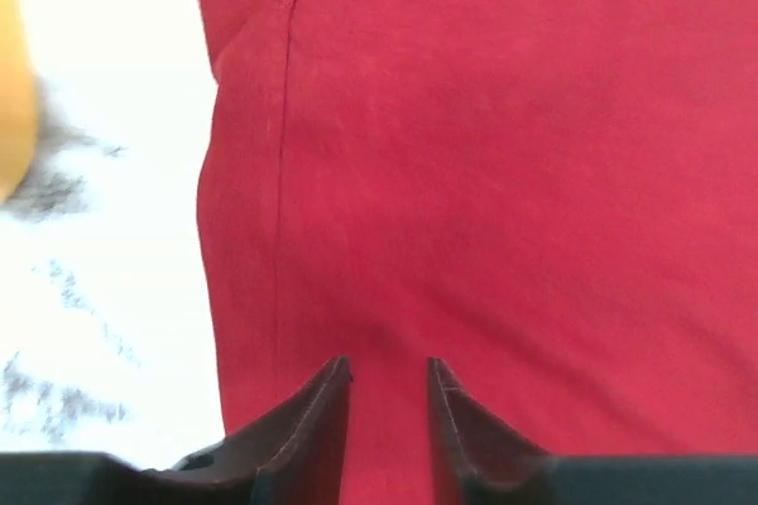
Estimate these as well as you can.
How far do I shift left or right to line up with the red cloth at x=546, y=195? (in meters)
0.054 right
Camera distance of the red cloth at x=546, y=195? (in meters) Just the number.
0.170
